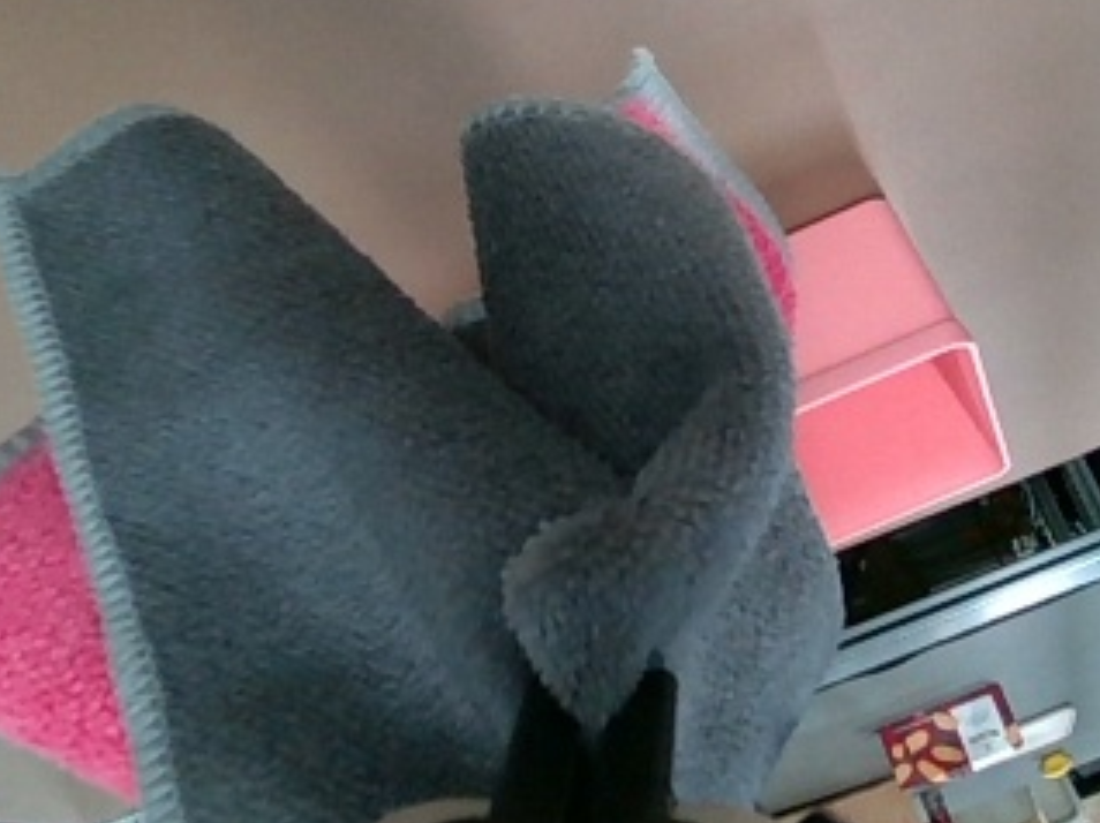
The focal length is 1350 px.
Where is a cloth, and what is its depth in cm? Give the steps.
Pixel: (351, 516)
Edges: (77, 529), (789, 386)
Span in the image = √((789 - 77)² + (529 - 386)²) = 726 px
Real span ≈ 9.7 cm
Distance = focal length × real span / span in the image = 1350 × 9.7 / 726 = 18.0 cm
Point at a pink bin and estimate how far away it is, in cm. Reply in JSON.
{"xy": [897, 430], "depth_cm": 85.1}
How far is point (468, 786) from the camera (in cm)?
16.7
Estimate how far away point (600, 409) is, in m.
0.20
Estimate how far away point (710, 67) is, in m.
0.58
